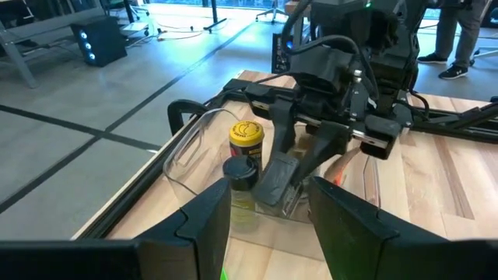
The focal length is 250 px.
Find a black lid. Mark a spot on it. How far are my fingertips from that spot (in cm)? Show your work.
Where the fingertips would meet: at (273, 186), depth ~ 11.0 cm
Black lid: at (241, 164), depth ~ 30.8 cm
Forward = object depth - fingertip depth = 30.8 - 11.0 = 19.8 cm
Right of the fingertips ~ -2.1 cm
Down from the fingertips ~ 0.8 cm
Straight-line distance = sqrt(forward**2 + right**2 + down**2) = sqrt(19.8**2 + (-2.1)**2 + 0.8**2) = 19.9 cm
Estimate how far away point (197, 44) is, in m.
3.688
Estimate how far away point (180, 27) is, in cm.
420.5
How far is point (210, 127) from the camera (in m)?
0.562
